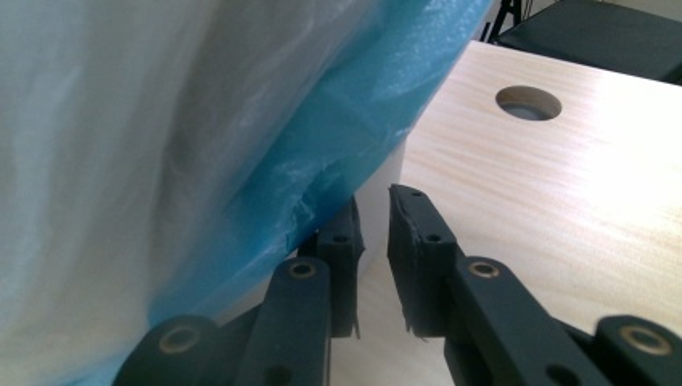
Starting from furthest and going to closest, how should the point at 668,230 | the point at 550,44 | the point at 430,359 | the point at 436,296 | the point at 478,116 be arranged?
the point at 550,44 > the point at 478,116 > the point at 668,230 > the point at 430,359 > the point at 436,296

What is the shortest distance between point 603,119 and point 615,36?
77.1 cm

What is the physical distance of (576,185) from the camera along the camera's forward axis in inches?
8.67

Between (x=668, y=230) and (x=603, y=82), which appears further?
(x=603, y=82)

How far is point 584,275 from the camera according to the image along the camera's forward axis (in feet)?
0.59

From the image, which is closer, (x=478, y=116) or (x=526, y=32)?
(x=478, y=116)

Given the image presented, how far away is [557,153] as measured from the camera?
24.0 centimetres

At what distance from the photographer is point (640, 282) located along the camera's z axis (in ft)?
0.58

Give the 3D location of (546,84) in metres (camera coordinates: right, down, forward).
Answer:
(0.175, -0.092, 0.296)

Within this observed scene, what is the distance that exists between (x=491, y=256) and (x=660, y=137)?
0.562ft

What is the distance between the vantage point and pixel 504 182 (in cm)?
22.5

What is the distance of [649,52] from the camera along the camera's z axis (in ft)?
2.49

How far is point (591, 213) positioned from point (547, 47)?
2.473 ft

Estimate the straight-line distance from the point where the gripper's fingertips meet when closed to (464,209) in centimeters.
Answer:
12.0

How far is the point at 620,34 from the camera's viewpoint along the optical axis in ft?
2.68

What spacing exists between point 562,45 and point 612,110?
66.5 centimetres

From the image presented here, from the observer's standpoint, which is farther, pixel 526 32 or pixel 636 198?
pixel 526 32

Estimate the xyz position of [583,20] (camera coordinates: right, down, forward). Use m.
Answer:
(0.612, -0.436, 0.875)

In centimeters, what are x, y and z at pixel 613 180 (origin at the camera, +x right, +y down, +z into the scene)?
(17.4, -0.7, 22.1)

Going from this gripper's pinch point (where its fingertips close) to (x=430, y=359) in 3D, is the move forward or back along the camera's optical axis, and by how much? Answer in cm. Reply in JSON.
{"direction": "forward", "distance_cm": 4.6}

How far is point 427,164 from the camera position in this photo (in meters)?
0.24

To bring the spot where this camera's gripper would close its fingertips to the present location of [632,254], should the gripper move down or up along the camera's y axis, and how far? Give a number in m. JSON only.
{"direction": "down", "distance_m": 0.027}

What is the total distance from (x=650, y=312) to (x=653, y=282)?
0.02 metres

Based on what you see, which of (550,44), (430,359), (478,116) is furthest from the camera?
(550,44)

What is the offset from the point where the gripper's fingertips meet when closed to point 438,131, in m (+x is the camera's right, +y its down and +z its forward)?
(0.064, -0.053, 0.149)

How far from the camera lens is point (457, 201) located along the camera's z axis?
0.710ft

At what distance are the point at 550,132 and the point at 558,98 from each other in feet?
0.16
